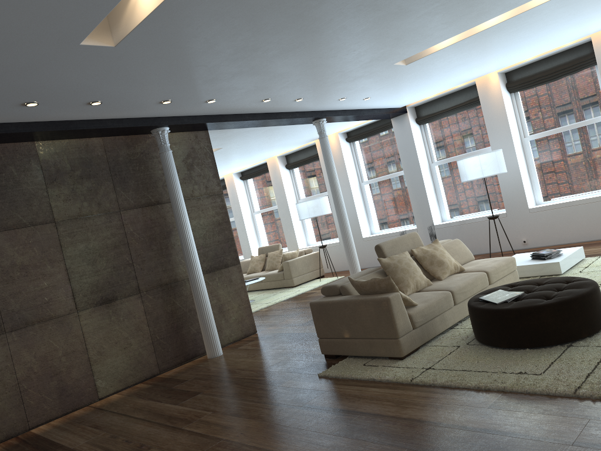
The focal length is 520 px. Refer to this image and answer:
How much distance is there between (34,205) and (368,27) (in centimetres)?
388

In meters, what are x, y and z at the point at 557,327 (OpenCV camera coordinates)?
(1.95, 0.78, 3.94)

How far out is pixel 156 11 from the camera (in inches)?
137

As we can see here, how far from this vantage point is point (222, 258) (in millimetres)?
7063

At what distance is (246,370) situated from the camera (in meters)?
5.49

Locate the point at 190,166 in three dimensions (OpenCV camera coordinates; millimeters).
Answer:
(-1467, -787, 6940)

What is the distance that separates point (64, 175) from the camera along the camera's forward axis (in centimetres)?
580

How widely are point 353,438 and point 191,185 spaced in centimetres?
444

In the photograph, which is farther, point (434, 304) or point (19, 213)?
point (19, 213)

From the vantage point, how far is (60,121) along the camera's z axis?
5.43m

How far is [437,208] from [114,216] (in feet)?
20.8

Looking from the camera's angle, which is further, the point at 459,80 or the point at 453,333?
the point at 459,80

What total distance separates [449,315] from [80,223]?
13.4 feet

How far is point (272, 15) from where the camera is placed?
4013mm

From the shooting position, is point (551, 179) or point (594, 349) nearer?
point (594, 349)

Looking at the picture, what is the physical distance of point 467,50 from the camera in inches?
260

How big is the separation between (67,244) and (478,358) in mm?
4344

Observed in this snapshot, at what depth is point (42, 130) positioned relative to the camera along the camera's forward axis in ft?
17.3

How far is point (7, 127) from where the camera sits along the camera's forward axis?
199 inches

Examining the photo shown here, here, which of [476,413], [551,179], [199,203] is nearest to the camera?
[476,413]

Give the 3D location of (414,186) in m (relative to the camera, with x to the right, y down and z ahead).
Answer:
(2.23, -0.76, 10.16)

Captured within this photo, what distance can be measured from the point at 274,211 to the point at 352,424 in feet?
33.9

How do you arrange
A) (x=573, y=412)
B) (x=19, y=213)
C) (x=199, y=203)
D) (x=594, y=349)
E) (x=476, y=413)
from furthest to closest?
(x=199, y=203) → (x=19, y=213) → (x=594, y=349) → (x=476, y=413) → (x=573, y=412)
